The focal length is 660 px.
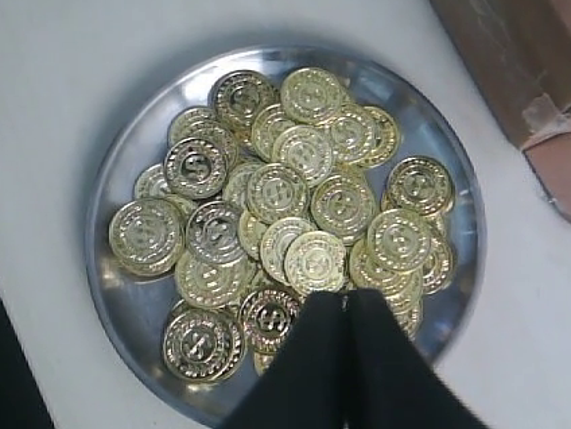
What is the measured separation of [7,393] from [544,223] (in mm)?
288

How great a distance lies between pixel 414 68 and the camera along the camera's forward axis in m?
0.375

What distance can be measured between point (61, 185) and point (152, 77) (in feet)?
0.246

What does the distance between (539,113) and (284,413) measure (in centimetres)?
28.0

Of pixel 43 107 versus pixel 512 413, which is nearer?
pixel 512 413

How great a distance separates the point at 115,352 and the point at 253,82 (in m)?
0.156

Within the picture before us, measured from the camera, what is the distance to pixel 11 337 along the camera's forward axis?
34.8 cm

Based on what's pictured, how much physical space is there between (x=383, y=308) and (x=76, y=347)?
0.270 meters

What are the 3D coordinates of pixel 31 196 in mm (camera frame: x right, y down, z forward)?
(-131, -10, 358)

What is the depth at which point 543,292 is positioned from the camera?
353 millimetres

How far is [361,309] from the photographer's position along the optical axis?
10.7 centimetres

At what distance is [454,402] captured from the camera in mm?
82

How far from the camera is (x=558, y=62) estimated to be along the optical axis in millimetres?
285

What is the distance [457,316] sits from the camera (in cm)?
33.9

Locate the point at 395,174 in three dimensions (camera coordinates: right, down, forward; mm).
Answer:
(60, -22, 358)

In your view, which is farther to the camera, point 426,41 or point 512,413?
point 426,41

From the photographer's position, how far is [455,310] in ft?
1.117

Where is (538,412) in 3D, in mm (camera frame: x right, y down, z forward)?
(129, 100, 342)

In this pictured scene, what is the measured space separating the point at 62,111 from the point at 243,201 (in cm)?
11.0

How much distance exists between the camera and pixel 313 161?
35.6 cm

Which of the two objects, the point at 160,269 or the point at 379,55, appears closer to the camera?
the point at 160,269
